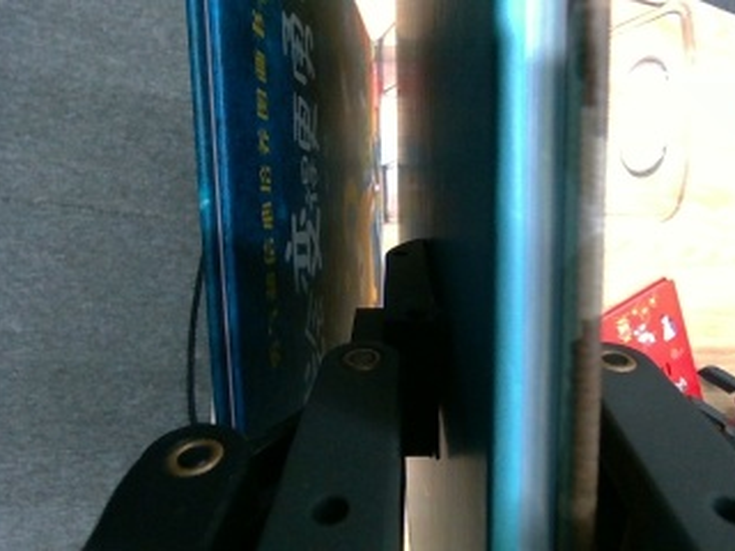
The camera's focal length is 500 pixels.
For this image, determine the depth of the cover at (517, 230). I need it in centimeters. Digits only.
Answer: 5.0
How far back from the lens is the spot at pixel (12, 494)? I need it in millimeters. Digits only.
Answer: 953
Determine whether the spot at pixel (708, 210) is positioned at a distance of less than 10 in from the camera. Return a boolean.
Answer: false
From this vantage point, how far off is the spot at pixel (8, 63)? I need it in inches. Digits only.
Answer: 34.6
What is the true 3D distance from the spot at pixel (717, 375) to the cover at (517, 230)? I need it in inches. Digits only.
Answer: 24.1
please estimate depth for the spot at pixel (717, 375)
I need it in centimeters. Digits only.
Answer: 52.1
